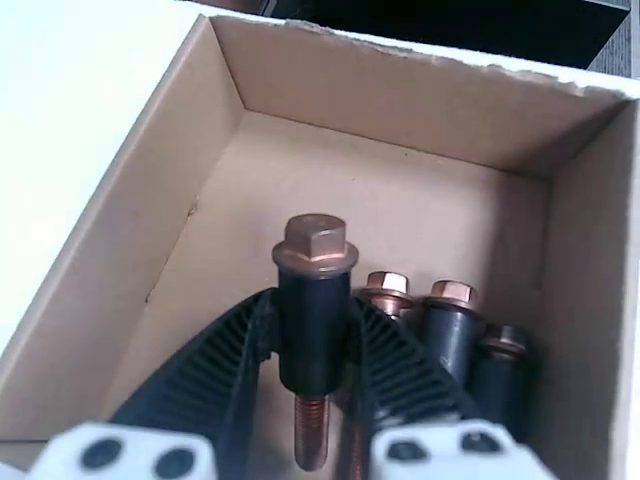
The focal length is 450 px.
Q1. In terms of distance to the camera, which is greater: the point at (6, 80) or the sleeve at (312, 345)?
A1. The point at (6, 80) is farther.

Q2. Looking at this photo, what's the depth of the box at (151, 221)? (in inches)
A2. That's 7.6 inches.

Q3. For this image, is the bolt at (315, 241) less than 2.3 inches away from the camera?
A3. no

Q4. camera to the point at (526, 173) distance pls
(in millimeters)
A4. Approximately 214 millimeters.

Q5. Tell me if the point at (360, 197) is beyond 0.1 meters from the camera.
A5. yes

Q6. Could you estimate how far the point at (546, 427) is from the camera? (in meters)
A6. Close to 0.153 meters.

